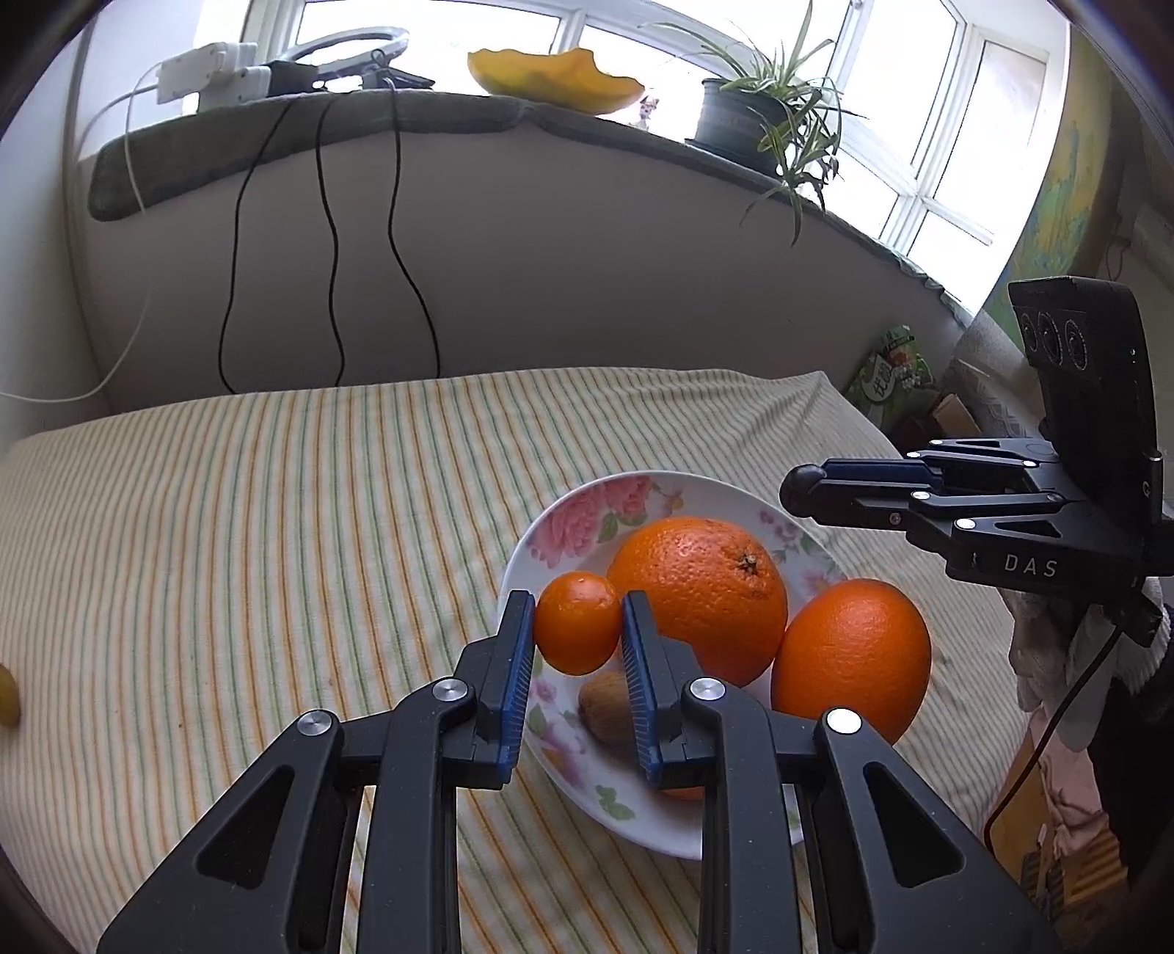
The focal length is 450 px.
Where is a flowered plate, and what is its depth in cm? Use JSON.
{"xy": [580, 531], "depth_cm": 19.8}
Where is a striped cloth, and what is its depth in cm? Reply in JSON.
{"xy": [218, 568], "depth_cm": 15.6}
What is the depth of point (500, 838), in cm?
12.0
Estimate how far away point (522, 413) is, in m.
0.28
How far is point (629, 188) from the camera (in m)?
0.38
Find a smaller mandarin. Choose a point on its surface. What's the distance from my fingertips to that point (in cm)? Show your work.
Where the fingertips would meet: at (578, 606), depth ≈ 13.1 cm
Smaller mandarin: at (577, 614), depth ≈ 11.1 cm
Ahead = object depth − fingertip depth = 11.1 − 13.1 = -2.0 cm
Right of the fingertips ≈ 0.0 cm
Down from the fingertips ≈ -0.3 cm
Straight-line distance = √(ahead² + right² + down²) = √((-2.0)² + 0.0² + (-0.3)²) = 2.0 cm
